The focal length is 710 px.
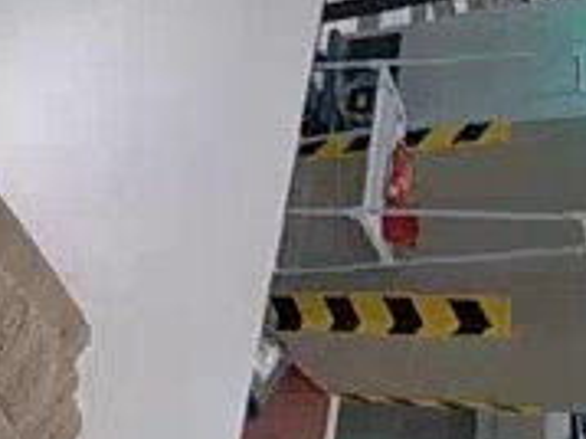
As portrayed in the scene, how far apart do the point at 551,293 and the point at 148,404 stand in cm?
180.6

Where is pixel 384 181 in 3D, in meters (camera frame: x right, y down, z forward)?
(0.259, -0.111, 2.108)

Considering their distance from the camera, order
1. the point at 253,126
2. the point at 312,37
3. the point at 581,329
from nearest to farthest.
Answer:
the point at 253,126, the point at 312,37, the point at 581,329

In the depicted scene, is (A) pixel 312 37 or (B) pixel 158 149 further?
(A) pixel 312 37

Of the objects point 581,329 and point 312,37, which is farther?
point 581,329

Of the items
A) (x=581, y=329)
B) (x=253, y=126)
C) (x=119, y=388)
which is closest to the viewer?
(x=119, y=388)

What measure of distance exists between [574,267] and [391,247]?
0.496 metres

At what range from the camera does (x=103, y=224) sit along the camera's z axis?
0.370 meters

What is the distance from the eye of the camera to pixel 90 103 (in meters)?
0.366

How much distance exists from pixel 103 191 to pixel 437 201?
201.7 cm

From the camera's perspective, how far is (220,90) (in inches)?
19.58

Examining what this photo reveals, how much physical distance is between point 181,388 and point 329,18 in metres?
1.957

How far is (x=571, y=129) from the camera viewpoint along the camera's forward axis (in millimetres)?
2274

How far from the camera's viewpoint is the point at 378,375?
2583 millimetres

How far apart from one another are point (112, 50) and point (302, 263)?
196.7 centimetres

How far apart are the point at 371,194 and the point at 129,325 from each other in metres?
1.637

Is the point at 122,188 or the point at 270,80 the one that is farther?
the point at 270,80

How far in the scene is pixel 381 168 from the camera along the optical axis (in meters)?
2.091

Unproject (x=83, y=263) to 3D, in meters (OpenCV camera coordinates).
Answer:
(-0.107, 0.022, 0.353)

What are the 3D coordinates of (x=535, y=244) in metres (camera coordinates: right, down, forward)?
(0.680, 0.067, 2.104)

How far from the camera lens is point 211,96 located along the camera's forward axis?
0.484 metres

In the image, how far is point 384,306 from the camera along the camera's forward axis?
2188 millimetres

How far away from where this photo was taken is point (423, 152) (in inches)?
95.58
